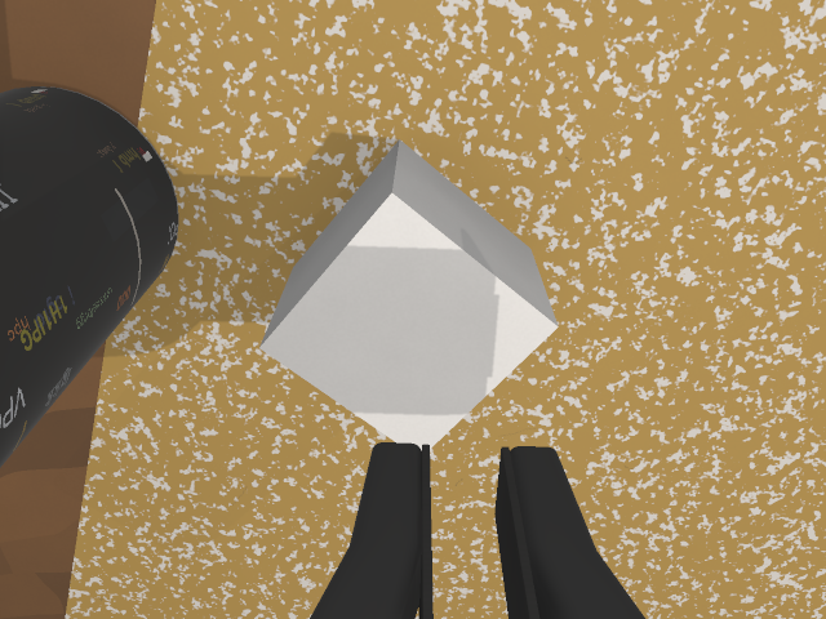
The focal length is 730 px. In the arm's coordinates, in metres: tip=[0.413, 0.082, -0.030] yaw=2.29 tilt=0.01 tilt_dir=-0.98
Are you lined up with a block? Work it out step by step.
Block: pixel (411, 303)
Going straight down, the gripper lands at: (452, 330)
Error right in the picture ≈ -0.010 m
Error up in the picture ≈ 0.007 m
Picture right, in the arm's axes = (cos(yaw), sin(yaw)) = (cos(2.29), sin(2.29)) = (-0.659, 0.752)
Picture up, in the arm's axes = (-sin(yaw), cos(yaw)) = (-0.752, -0.659)
Move = error right × picture right + error up × picture up = -0.010 × (-0.659, 0.752) + 0.007 × (-0.752, -0.659) = (0.001, -0.012) m
Goal = tip + move = (0.413, 0.082) + (0.001, -0.012) = (0.414, 0.070) m
Length of the move = √(0.001² + (-0.012)²) = 0.012 m
Lined up (within 0.02 m)? 0.012 < 0.02, so yes
